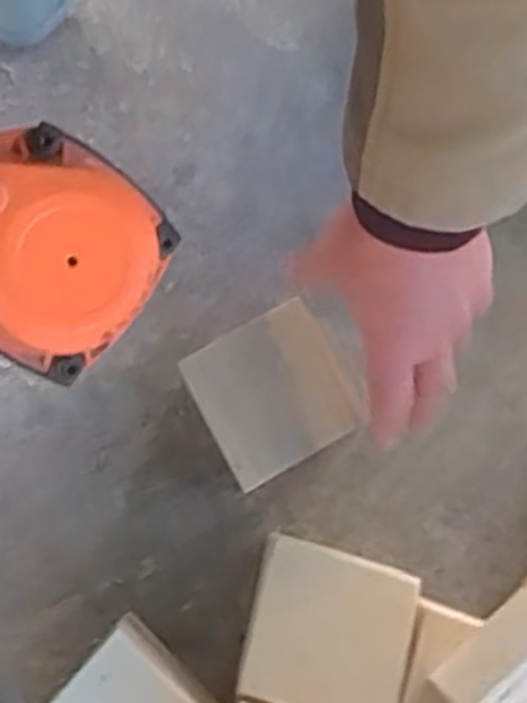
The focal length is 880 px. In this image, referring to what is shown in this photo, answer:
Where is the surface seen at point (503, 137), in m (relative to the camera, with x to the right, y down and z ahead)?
(0.100, -0.090, 0.367)

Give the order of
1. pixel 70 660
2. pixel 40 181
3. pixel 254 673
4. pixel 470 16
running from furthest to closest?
pixel 70 660
pixel 254 673
pixel 40 181
pixel 470 16

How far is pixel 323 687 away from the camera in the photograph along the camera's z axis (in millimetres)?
569

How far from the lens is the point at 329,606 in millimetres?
583

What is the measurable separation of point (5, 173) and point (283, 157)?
0.346m

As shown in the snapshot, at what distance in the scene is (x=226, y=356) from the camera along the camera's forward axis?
0.587 m

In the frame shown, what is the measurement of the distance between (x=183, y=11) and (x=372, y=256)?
0.333 meters

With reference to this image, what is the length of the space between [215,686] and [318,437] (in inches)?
7.55

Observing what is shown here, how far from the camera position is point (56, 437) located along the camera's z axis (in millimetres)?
643

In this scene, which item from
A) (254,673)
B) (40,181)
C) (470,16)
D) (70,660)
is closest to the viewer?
(470,16)

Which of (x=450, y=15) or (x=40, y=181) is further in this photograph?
(x=40, y=181)

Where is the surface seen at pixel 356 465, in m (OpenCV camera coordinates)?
(0.065, 0.078, 0.654)

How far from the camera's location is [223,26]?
2.238 feet

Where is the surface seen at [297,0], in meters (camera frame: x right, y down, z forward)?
(0.028, -0.283, 0.685)

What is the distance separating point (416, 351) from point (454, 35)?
0.693ft

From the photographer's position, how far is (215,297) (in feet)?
2.170

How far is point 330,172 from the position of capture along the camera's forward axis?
67.9cm

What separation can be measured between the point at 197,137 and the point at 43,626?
0.373 m

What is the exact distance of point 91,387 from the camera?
0.649m

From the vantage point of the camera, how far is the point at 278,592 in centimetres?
58.5

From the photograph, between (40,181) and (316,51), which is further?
(316,51)

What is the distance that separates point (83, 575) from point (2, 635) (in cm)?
6.6

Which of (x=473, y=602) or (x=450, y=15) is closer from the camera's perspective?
(x=450, y=15)
